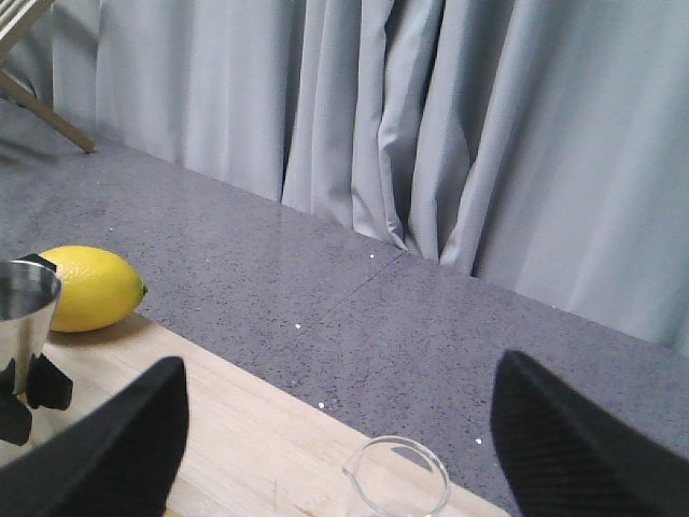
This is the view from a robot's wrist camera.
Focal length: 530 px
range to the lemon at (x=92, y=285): 379 mm
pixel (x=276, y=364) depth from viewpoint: 437 mm
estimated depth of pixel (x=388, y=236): 679 mm
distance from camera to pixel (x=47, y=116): 736 mm
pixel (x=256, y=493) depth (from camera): 305 mm
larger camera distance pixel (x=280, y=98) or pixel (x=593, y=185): Pixel (x=280, y=98)
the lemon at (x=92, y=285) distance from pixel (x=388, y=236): 382 mm
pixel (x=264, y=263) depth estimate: 589 mm
